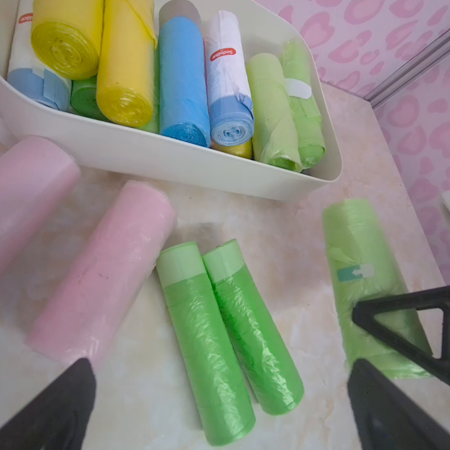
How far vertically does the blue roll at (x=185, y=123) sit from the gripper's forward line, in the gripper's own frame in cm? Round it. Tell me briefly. Roughly 5 cm up.
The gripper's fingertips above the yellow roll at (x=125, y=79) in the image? No.
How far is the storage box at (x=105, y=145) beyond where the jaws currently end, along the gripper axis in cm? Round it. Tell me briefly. About 15 cm along the axis.
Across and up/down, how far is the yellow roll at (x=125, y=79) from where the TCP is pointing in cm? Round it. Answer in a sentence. Correction is 7 cm to the left and 8 cm up.
